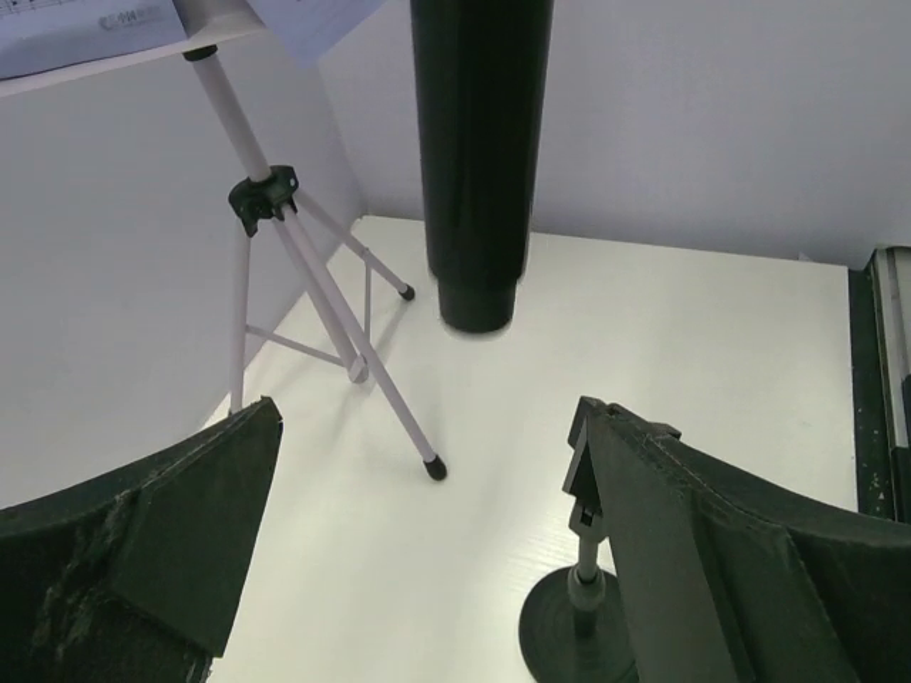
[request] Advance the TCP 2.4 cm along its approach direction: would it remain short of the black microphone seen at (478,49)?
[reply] yes
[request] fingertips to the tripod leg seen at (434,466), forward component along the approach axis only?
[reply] 19.6 cm
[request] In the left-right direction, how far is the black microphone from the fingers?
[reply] right by 1.1 cm
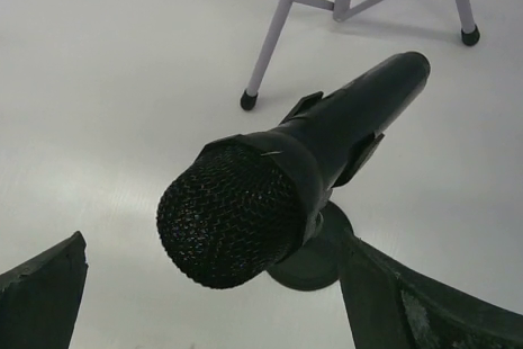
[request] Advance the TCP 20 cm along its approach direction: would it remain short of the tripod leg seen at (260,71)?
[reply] yes
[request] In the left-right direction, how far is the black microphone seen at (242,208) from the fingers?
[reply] right by 0.9 cm
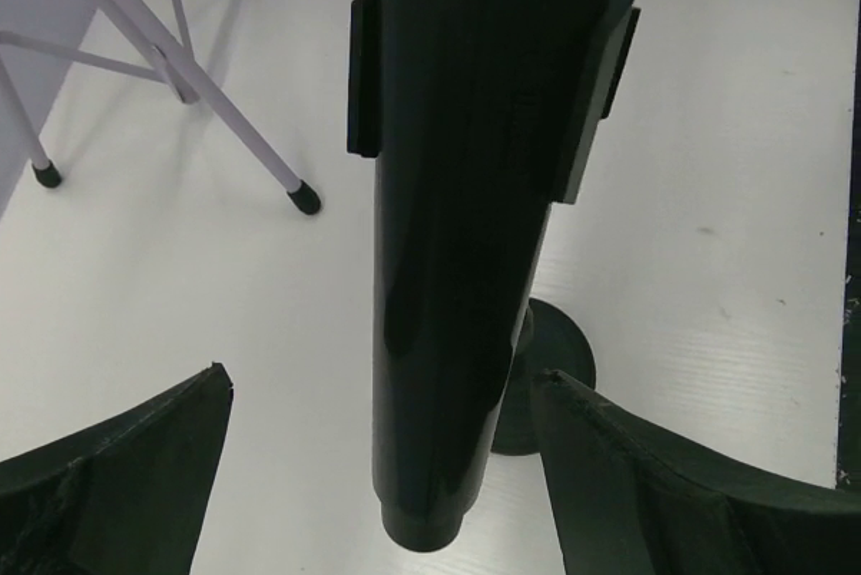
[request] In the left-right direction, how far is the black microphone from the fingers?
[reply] right by 1.8 cm
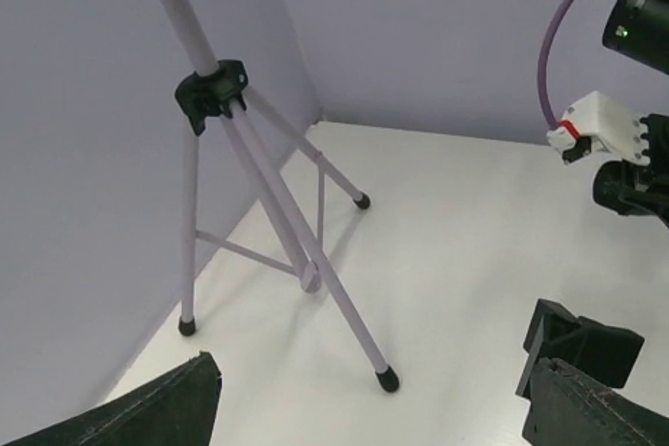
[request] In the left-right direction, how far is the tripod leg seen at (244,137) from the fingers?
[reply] left by 12.4 cm
